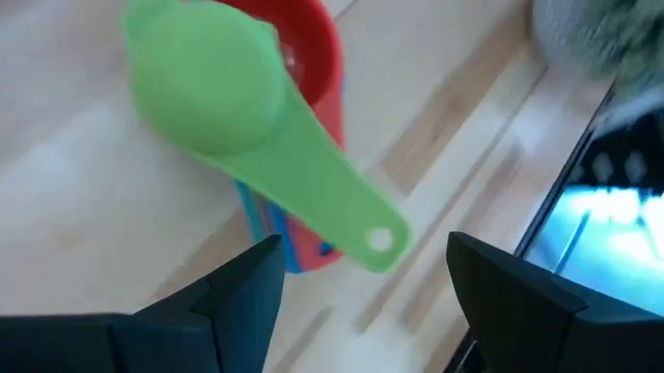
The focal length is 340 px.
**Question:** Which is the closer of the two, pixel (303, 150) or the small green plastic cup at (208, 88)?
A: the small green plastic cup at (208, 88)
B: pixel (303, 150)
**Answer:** A

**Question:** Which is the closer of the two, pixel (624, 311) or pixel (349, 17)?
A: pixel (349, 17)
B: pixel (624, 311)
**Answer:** B

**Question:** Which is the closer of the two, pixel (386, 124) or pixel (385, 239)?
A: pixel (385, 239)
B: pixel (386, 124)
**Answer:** A

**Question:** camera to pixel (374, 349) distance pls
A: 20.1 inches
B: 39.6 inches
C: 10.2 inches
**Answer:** C

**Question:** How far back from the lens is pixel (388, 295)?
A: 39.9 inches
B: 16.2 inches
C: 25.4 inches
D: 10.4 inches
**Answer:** D

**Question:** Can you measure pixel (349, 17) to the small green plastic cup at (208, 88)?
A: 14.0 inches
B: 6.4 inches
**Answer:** B

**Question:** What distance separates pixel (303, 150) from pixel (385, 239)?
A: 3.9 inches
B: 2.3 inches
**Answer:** B

